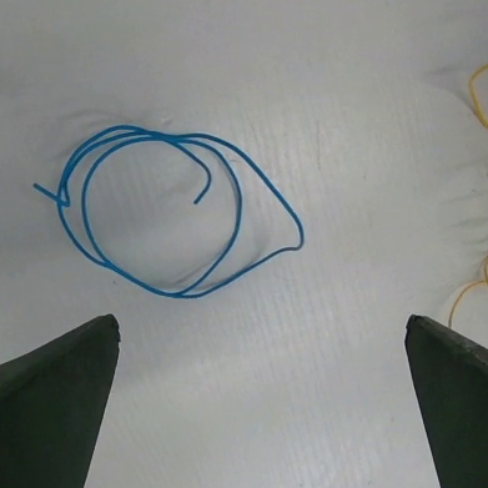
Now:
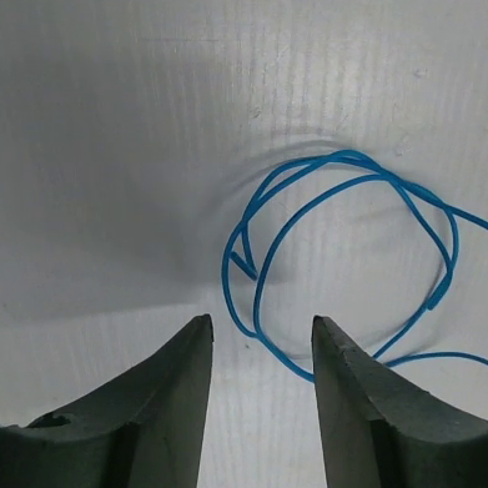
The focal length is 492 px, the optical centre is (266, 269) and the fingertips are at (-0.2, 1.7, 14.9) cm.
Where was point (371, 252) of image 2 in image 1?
[175, 193]
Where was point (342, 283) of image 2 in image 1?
[165, 222]
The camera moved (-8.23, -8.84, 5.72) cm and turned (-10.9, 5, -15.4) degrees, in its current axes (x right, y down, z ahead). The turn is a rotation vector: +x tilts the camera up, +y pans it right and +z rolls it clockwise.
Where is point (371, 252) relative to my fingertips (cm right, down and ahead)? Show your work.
Same point in image 1: (175, 193)
Lens distortion: small
Without the rotation = (175, 193) rotated by (10.9, -5, 15.4) degrees = (162, 62)
Shift in x = 162 - 371 = -209 px
Pixels from centre = 162 - 266 = -104 px
Depth = (focal length * move right - pixels from centre * move ahead) / shift = (492 * (-8.23) - (-104) * 5.72) / (-209) = (-4049.16 - (-594.88)) / (-209) = -3454.28 / (-209) = 16.5 cm
Right of the camera = (x - centre x) * depth / focal length = (371 - 266) * 16.5 / 492 = 3.5 cm
Down from the camera = (y - centre y) * depth / focal length = (252 - 269) * 16.5 / 492 = -0.6 cm
From the fingertips = (right, down, depth) - fingertips = (3.5, -0.6, 16.5) - (-0.2, 1.7, 14.9) = (3.7, -2.3, 1.6) cm
Between the fingers? no
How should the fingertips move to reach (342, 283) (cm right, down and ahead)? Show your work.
Same point in image 1: (165, 222)
Lens distortion: small
Without the rotation = (165, 222) rotated by (10.9, -5, 15.4) degrees = (145, 90)
Shift in x = 145 - 342 = -197 px
Pixels from centre = 145 - 266 = -121 px
Depth = (focal length * move right - pixels from centre * move ahead) / shift = (492 * (-8.23) - (-121) * 5.72) / (-197) = (-4049.16 - (-692.12)) / (-197) = -3357.04 / (-197) = 17.0 cm
Right of the camera = (x - centre x) * depth / focal length = (342 - 266) * 17.0 / 492 = 2.6 cm
Down from the camera = (y - centre y) * depth / focal length = (283 - 269) * 17.0 / 492 = 0.5 cm
From the fingertips = (right, down, depth) - fingertips = (2.6, 0.5, 17.0) - (-0.2, 1.7, 14.9) = (2.8, -1.2, 2.1) cm
Between the fingers? no
